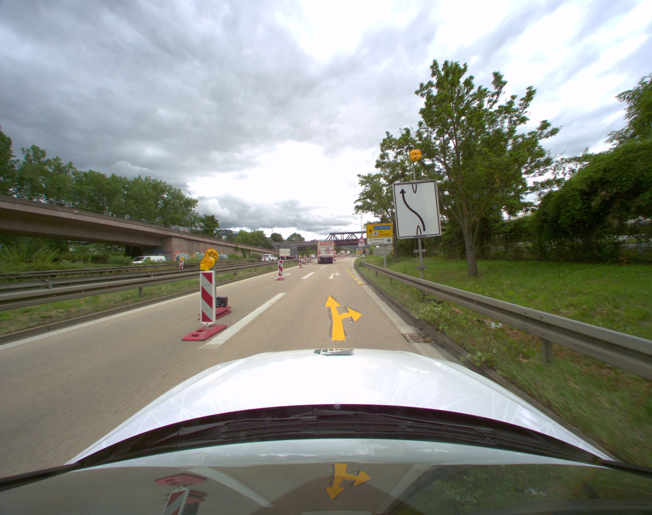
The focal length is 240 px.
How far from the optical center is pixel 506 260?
1509 cm

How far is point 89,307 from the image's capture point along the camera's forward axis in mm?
6912

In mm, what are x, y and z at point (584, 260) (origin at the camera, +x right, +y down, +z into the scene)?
(11144, 186, 10689)

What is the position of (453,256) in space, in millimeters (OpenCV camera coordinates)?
(11457, 28, 22704)

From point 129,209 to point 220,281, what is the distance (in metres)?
48.2

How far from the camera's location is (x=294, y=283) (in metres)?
13.7

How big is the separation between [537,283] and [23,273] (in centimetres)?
2555

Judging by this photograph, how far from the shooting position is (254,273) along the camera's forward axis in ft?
62.7

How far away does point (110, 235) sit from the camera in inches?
1326

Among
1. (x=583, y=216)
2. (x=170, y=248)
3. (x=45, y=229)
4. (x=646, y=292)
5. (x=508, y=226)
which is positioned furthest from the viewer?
(x=170, y=248)

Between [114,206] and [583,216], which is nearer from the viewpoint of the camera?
[583,216]

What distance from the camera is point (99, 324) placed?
577 centimetres

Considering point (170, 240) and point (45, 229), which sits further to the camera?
point (170, 240)

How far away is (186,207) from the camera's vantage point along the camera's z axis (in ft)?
218

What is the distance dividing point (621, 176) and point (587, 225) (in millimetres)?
2543

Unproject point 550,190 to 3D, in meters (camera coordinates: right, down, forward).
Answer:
(9.92, -2.93, 10.98)

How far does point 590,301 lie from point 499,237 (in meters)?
12.3

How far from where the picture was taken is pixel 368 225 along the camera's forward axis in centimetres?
2372

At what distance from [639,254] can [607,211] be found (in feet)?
5.99

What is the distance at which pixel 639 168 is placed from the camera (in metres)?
8.07

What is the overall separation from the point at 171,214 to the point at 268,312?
2495 inches

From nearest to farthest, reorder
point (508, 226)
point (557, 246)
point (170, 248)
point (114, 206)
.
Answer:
point (557, 246), point (508, 226), point (170, 248), point (114, 206)

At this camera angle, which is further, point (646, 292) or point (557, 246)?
point (557, 246)
